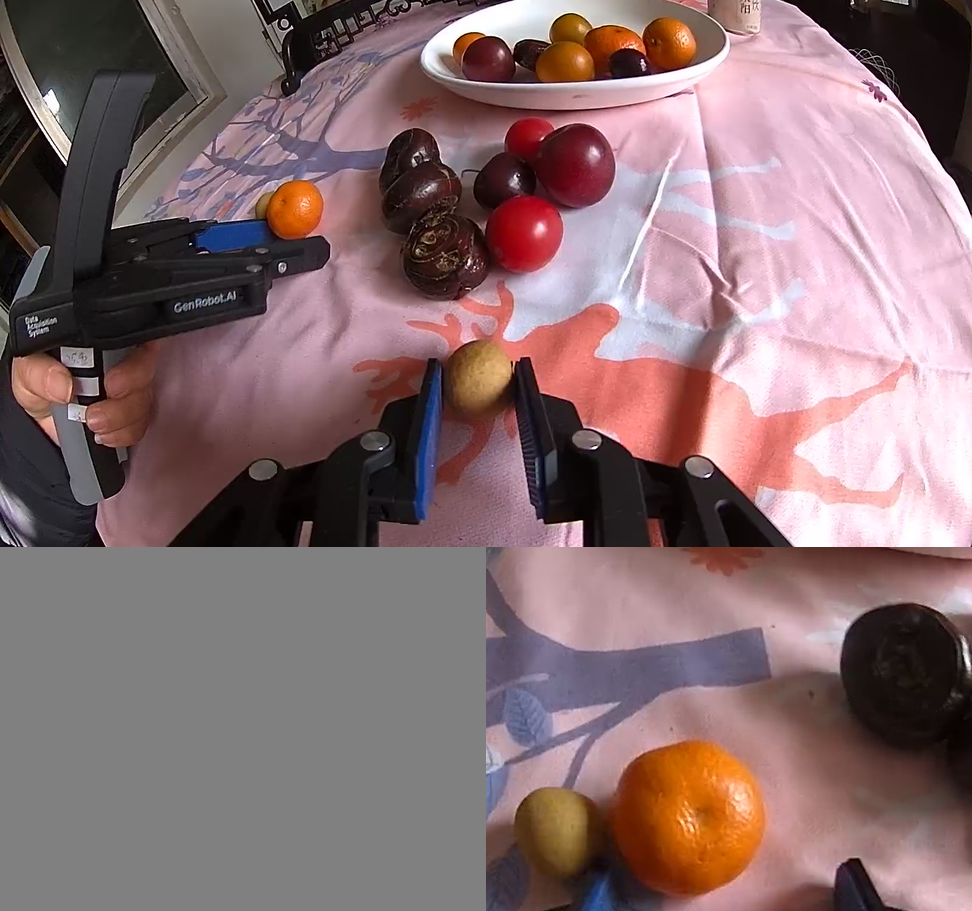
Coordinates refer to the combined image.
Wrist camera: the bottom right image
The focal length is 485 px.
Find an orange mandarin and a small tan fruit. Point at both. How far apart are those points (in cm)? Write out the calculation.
Orange mandarin: at (690, 815), depth ≈ 10.7 cm
Small tan fruit: at (558, 832), depth ≈ 11.5 cm
Gap across the image ≈ 3.4 cm
Depth gap = 11.5 − 10.7 = 0.8 cm
Distance = √(gap across the image² + depth gap²) = √(3.4² + 0.8²) = 3.5 cm
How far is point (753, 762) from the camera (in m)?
0.145
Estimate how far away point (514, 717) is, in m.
0.154
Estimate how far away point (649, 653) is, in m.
0.168
